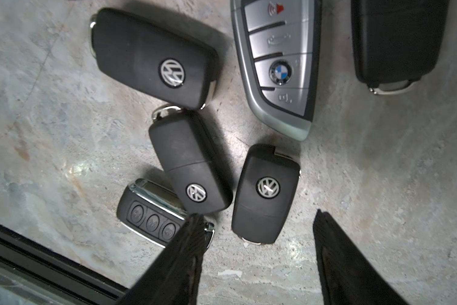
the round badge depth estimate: 4.7in
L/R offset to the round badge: 0.2in right
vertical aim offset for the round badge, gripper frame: 0.3in up
